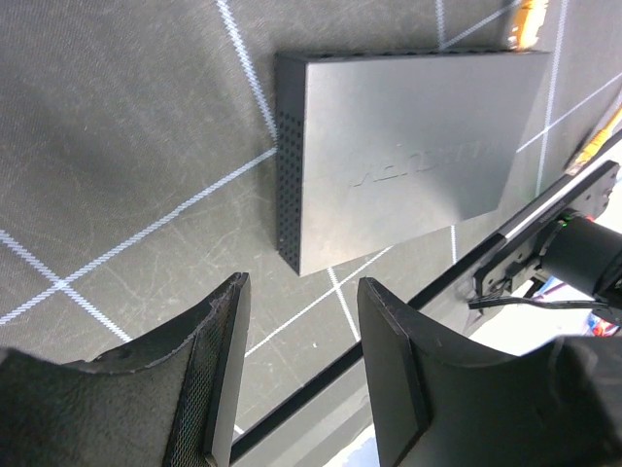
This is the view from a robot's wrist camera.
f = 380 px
> Between the point at (406, 296) and the network switch at (408, 157), which is at greater depth?
point at (406, 296)
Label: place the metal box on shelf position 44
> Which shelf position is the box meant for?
Position 44
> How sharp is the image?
Somewhat soft and grainy
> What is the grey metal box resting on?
The grey metal box is resting on a dark speckled surface marked with pale lines.
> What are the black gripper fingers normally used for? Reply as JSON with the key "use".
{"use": "grasping and holding objects"}
> Can you measure the point at (154, 168) to the network switch at (408, 157), in centimeters?
12
